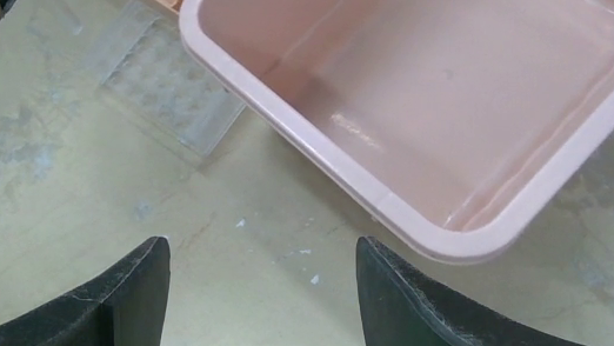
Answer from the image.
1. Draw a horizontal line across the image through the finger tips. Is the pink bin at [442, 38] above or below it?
The pink bin at [442, 38] appears above the finger tips in the image.
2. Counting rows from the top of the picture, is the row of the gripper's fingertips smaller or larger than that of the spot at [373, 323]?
The row number is smaller for the gripper's fingertips.
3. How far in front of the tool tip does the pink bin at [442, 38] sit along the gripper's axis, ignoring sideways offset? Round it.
About 27 centimeters, forward only.
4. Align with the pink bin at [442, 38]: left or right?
Easy: right.
